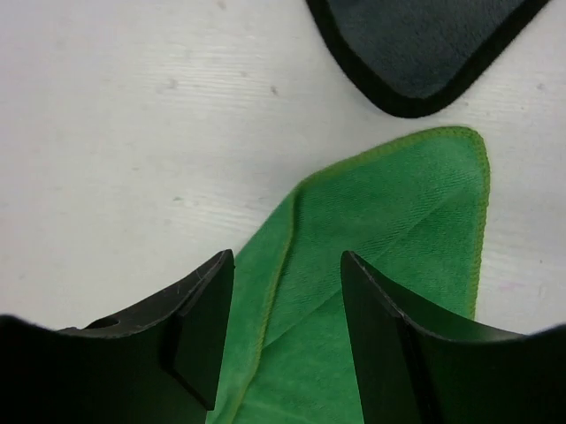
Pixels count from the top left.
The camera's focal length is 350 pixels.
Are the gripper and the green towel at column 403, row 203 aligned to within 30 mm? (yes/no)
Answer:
No.
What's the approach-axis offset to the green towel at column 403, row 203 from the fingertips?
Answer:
40 mm.
